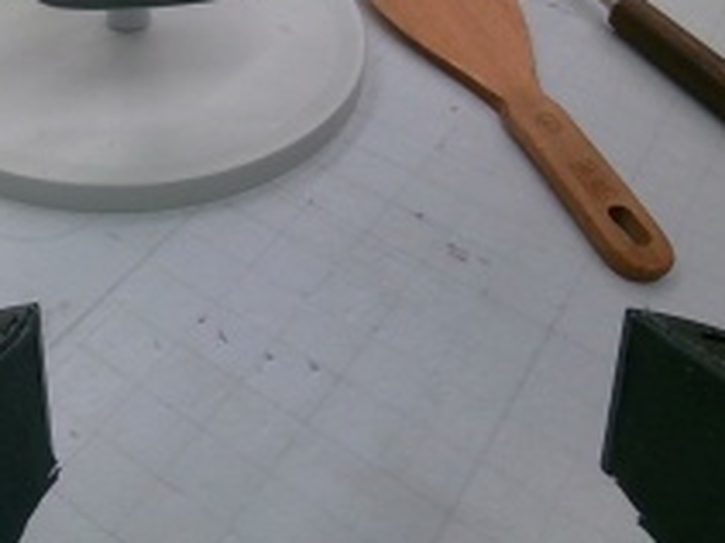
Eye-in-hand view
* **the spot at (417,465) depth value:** 22cm
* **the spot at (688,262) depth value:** 29cm
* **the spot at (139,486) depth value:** 20cm
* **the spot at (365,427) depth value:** 22cm
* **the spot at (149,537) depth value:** 19cm
